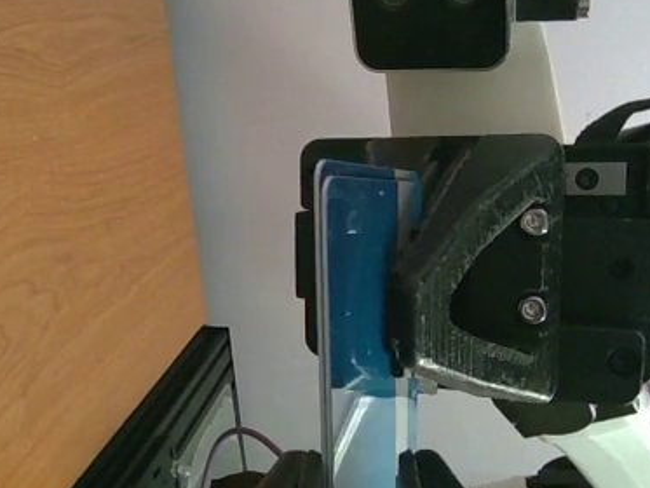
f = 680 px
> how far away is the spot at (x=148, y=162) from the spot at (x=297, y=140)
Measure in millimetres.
~191 millimetres
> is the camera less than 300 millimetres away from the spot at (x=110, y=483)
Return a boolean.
false
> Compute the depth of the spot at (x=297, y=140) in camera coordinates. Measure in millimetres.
~785 millimetres
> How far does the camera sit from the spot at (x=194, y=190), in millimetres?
~818 millimetres
